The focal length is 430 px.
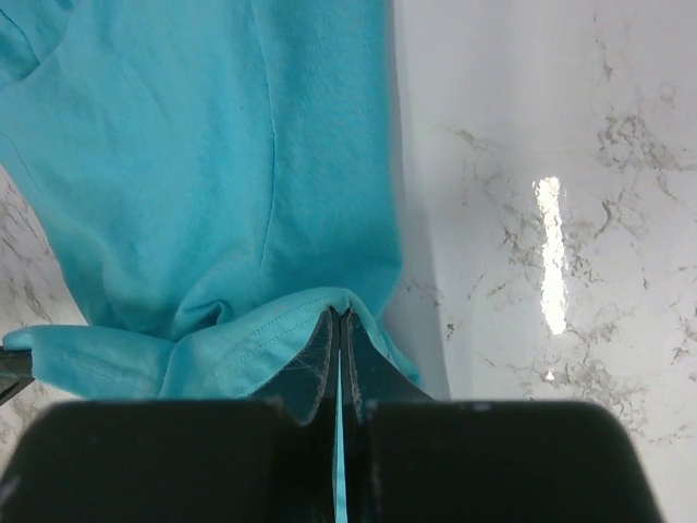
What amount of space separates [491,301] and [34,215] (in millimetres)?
267

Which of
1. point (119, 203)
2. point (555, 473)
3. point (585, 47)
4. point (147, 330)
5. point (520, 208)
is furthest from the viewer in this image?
point (147, 330)

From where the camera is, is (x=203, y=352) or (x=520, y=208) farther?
(x=203, y=352)

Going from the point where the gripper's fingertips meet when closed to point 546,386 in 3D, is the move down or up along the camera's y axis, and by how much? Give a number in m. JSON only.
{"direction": "down", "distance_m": 0.036}

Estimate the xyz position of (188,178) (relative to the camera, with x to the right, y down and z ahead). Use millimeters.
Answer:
(-76, -41, 204)

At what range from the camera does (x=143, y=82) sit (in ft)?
0.643

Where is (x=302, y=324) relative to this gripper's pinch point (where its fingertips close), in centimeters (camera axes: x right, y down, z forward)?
(-1.6, 0.5, 2.9)

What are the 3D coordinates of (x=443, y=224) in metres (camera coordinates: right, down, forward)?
(0.041, -0.016, 0.181)

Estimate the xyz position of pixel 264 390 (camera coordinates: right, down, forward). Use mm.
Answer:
(-16, 25, 82)

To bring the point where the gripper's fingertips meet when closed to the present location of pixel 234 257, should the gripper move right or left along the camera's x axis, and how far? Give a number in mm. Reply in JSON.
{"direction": "left", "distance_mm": 53}

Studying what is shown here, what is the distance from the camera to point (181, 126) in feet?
0.647

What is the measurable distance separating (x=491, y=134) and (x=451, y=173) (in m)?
0.021

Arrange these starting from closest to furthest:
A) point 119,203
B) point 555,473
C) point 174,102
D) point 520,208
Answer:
point 555,473 → point 520,208 → point 174,102 → point 119,203

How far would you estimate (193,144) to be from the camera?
198mm

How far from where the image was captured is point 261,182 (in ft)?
0.626

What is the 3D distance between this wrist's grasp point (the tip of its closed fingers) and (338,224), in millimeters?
56

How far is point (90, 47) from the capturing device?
0.197m

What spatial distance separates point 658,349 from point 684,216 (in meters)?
0.056

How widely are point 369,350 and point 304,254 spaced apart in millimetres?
100

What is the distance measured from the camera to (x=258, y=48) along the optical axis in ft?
0.562

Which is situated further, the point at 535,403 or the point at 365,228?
the point at 365,228

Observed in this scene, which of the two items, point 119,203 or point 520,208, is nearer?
point 520,208

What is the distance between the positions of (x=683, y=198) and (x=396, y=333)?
4.94 inches

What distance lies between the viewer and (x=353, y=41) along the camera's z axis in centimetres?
16.2

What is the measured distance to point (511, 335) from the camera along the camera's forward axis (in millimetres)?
189

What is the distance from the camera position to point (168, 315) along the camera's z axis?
9.35 inches
